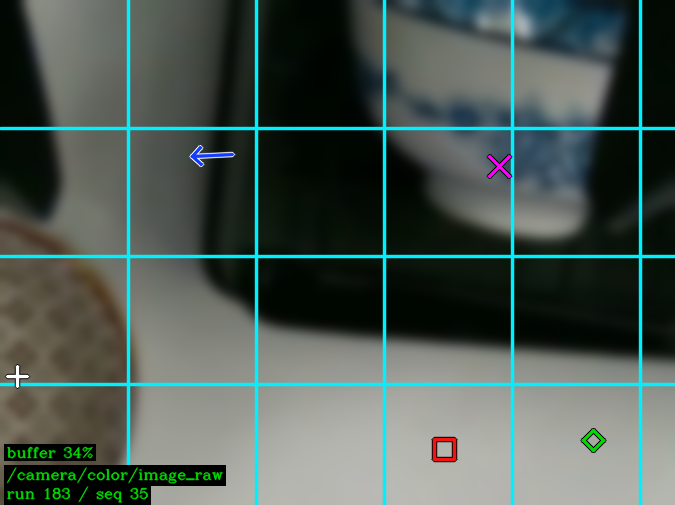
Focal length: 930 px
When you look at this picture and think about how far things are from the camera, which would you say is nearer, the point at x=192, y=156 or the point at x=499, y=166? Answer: The point at x=499, y=166
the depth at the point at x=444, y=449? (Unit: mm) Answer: Approx. 409mm
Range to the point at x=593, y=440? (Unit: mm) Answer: Approx. 423mm
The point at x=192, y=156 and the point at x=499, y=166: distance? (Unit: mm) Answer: Approx. 155mm
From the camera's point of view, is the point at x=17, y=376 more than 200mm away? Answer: Yes
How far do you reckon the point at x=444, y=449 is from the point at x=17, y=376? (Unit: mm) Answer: Approx. 189mm
